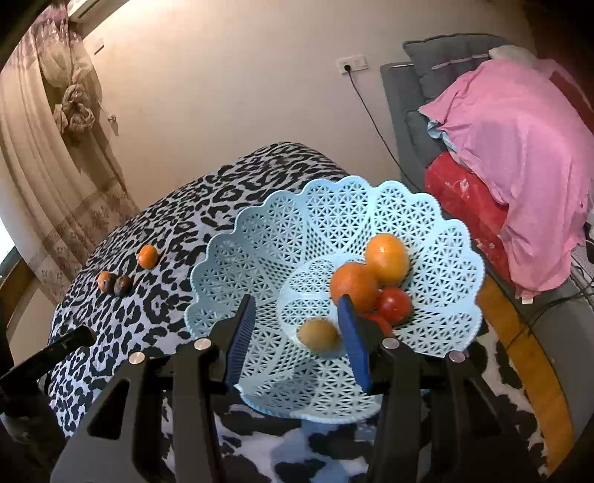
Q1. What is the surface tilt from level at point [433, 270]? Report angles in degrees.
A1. 40°

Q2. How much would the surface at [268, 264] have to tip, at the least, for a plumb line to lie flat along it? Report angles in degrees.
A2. 47°

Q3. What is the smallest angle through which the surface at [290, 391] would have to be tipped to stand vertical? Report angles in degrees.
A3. 33°

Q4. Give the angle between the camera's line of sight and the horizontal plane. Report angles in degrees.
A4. 40°

